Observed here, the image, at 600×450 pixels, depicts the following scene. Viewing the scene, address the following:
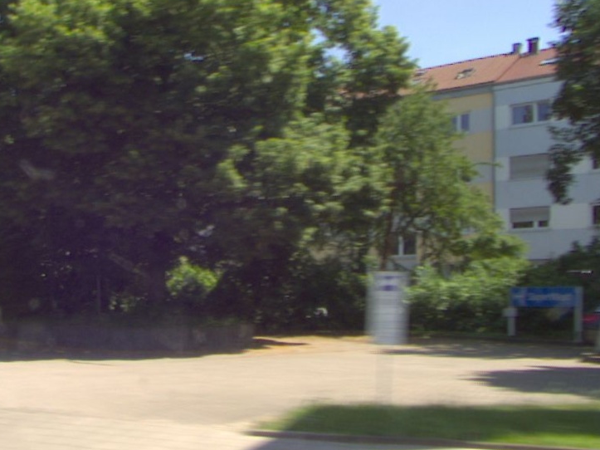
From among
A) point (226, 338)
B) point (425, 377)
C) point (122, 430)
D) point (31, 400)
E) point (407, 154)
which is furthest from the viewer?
point (407, 154)

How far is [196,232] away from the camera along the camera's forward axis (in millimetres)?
21136

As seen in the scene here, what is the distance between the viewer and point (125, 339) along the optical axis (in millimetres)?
22084

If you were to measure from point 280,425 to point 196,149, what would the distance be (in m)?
11.9

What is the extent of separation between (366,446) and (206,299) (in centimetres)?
2828

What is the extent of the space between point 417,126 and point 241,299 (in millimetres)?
9585

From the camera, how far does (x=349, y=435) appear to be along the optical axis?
8.17m

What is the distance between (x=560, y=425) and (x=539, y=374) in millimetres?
8225

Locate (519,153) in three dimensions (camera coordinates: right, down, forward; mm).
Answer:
(11552, -3624, 48923)

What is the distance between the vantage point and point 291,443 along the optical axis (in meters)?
8.08

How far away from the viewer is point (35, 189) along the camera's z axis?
67.0 ft

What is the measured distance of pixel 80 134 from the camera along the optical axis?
19378mm

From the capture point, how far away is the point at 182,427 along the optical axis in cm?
887

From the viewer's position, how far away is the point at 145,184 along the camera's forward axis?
20136 mm

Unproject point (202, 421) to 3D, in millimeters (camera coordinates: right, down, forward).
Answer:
(-1110, 2195, 9389)

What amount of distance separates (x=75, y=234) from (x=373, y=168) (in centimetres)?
950

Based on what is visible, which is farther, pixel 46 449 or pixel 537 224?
pixel 537 224

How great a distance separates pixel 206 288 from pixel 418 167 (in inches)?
418

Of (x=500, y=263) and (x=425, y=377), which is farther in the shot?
(x=500, y=263)

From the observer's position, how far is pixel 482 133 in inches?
1965

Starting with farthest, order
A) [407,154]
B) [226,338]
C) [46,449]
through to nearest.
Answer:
[407,154] > [226,338] > [46,449]

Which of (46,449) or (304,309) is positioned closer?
(46,449)

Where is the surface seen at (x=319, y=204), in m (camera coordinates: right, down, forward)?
(0.47, -0.54, 23.56)
